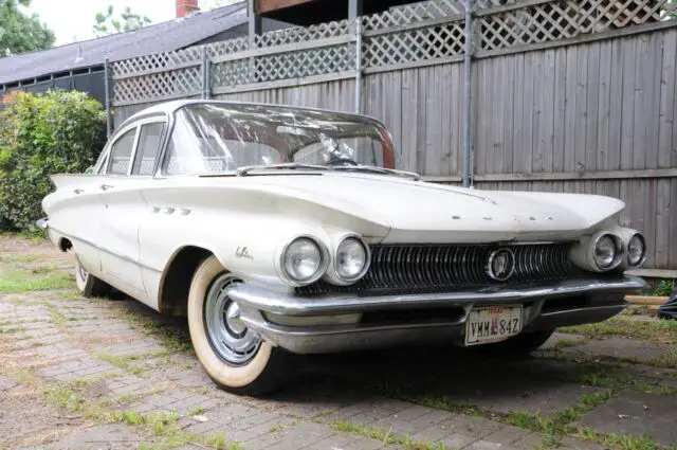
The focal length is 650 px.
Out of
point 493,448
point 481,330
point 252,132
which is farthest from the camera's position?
point 252,132

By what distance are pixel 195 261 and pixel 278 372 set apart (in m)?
0.95

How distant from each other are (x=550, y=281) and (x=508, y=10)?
14.0 ft

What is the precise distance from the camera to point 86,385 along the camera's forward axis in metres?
3.46

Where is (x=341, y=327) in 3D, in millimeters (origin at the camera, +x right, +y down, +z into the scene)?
(11, 441, 2809)

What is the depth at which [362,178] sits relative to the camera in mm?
3840

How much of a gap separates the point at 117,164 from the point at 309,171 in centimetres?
214

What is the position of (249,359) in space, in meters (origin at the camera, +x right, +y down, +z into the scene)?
(-0.45, 0.68, 3.28)

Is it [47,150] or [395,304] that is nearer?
[395,304]

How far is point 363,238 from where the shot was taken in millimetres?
2846

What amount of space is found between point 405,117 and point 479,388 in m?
4.72

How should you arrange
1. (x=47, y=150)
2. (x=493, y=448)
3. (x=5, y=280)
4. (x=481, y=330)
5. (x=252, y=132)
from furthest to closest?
(x=47, y=150) > (x=5, y=280) > (x=252, y=132) > (x=481, y=330) > (x=493, y=448)

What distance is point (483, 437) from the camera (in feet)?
9.07

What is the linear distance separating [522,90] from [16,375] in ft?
17.6

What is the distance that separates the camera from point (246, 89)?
9.34 m

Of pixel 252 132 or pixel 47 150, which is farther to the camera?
pixel 47 150

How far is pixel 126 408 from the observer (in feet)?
10.3

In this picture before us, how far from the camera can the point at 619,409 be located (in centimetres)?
316

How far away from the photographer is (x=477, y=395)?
3.36 metres

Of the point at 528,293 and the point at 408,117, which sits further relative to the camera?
the point at 408,117

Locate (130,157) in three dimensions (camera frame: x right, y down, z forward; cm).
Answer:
(-156, -51, 489)

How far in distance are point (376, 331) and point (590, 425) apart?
41.7 inches

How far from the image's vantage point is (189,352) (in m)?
4.20
